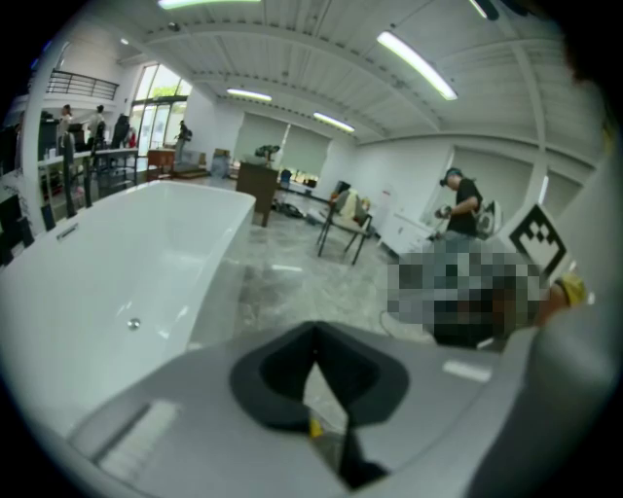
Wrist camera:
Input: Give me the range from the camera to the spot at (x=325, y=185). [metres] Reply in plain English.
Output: The spot at (x=325, y=185) has a depth from the camera of 5.404 metres.
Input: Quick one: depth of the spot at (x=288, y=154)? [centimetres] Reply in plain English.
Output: The camera sees the spot at (x=288, y=154) at a depth of 478.4 centimetres.
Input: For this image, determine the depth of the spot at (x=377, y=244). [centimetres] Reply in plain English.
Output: In this image, the depth of the spot at (x=377, y=244) is roughly 296.7 centimetres.
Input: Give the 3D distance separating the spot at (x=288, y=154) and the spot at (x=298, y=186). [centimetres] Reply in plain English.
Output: The segment joining the spot at (x=288, y=154) and the spot at (x=298, y=186) has a length of 125.1 centimetres.
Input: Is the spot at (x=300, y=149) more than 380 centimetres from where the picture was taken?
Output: Yes.
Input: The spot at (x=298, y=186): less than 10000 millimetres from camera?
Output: Yes.
